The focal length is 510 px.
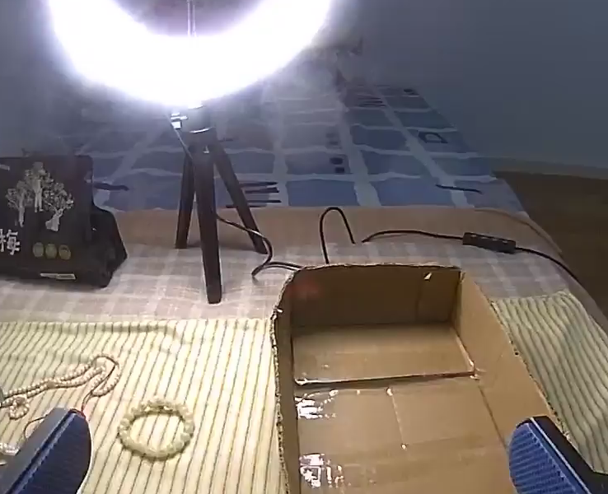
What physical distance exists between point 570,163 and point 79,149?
1770 millimetres

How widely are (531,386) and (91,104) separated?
122.3 centimetres

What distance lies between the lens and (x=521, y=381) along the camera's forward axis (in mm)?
335

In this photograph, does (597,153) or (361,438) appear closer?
(361,438)

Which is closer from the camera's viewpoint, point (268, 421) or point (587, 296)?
point (268, 421)

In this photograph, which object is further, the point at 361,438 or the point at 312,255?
the point at 312,255

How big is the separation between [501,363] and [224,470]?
0.734 ft

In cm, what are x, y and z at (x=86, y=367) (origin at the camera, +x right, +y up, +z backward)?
(-19.5, -10.8, -41.8)

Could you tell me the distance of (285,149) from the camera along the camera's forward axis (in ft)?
3.331

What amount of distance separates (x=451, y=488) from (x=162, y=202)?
601 millimetres

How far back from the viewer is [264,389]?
40.2 centimetres

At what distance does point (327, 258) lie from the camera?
588mm

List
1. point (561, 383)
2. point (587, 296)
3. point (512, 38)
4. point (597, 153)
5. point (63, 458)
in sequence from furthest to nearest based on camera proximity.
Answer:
1. point (597, 153)
2. point (512, 38)
3. point (587, 296)
4. point (561, 383)
5. point (63, 458)

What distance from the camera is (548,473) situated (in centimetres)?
8.7

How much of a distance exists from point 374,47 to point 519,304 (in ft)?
4.513

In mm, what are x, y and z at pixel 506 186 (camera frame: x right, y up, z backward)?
(359, 109, -848)

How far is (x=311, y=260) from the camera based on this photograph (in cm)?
58.9

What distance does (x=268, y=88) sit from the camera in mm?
1224

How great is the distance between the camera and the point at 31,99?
1048mm

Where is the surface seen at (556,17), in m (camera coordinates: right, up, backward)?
(0.928, 0.849, -1.564)

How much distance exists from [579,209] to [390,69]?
81.8 cm

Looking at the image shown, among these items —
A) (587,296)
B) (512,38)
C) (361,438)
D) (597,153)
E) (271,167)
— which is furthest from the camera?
(597,153)

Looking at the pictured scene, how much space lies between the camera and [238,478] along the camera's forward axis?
32.3cm
